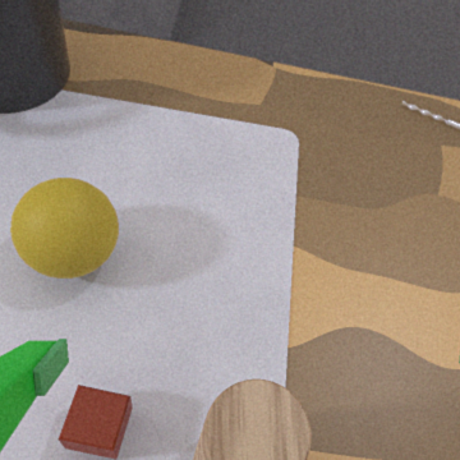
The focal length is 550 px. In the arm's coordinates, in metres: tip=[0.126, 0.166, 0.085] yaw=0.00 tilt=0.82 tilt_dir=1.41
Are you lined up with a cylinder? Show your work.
Cylinder: pixel (254, 424)
Where the gripper would land if it went straight down: (236, 409)
Error right in the picture ≈ 0.007 m
Error up in the picture ≈ -0.005 m
Picture right, in the arm's axes = (cos(yaw), sin(yaw)) = (cos(0.00), sin(0.00)) = (1.000, 0.000)
Picture up, in the arm's axes = (-sin(yaw), cos(yaw)) = (0.000, 1.000)
Move = error right · picture right + error up · picture up = 0.007 · (1.000, 0.000) + (-0.005) · (0.000, 1.000) = (0.007, -0.005) m
Target = tip + move = (0.126, 0.166) + (0.007, -0.005) = (0.133, 0.161) m
Distance to move = √(0.007² + (-0.005)²) = 0.009 m
Lined up (within 0.02 m)? 0.009 < 0.02, so yes
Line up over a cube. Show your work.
Cube: pixel (96, 422)
Where the gripper would land if it went straight down: (236, 409)
Error right in the picture ≈ -0.055 m
Error up in the picture ≈ 0.005 m (measured parallel to the ground, though from here the point appears below the landing spot)
Picture right, in the arm's axes = (cos(yaw), sin(yaw)) = (cos(0.00), sin(0.00)) = (1.000, 0.000)
Picture up, in the arm's axes = (-sin(yaw), cos(yaw)) = (0.000, 1.000)
Move = error right · picture right + error up · picture up = -0.055 · (1.000, 0.000) + 0.005 · (0.000, 1.000) = (-0.055, 0.005) m
Target = tip + move = (0.126, 0.166) + (-0.055, 0.005) = (0.071, 0.171) m
Distance to move = √((-0.055)² + 0.005²) = 0.055 m
Lined up to begin with (within 0.02 m)? 0.055 ≥ 0.02, so no
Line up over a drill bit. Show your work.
Drill bit: pixel (447, 122)
Where the gripper would land if it went straight down: (236, 409)
Error right in the picture ≈ 0.162 m
Error up in the picture ≈ 0.235 m
Picture right, in the arm's axes = (cos(yaw), sin(yaw)) = (cos(0.00), sin(0.00)) = (1.000, 0.000)
Picture up, in the arm's axes = (-sin(yaw), cos(yaw)) = (0.000, 1.000)
Move = error right · picture right + error up · picture up = 0.162 · (1.000, 0.000) + 0.235 · (0.000, 1.000) = (0.162, 0.235) m
Target = tip + move = (0.126, 0.166) + (0.162, 0.235) = (0.288, 0.401) m
Distance to move = √(0.162² + 0.235²) = 0.285 m
Lined up to begin with (within 0.02 m)? 0.285 ≥ 0.02, so no
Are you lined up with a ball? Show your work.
Ball: pixel (64, 228)
Where the gripper would land if it went straight down: (236, 409)
Error right in the picture ≈ -0.081 m
Error up in the picture ≈ 0.088 m
Picture right, in the arm's axes = (cos(yaw), sin(yaw)) = (cos(0.00), sin(0.00)) = (1.000, 0.000)
Picture up, in the arm's axes = (-sin(yaw), cos(yaw)) = (0.000, 1.000)
Move = error right · picture right + error up · picture up = -0.081 · (1.000, 0.000) + 0.088 · (0.000, 1.000) = (-0.081, 0.088) m
Target = tip + move = (0.126, 0.166) + (-0.081, 0.088) = (0.045, 0.254) m
Distance to move = √((-0.081)² + 0.088²) = 0.120 m
Lined up (within 0.02 m)? 0.120 ≥ 0.02, so no
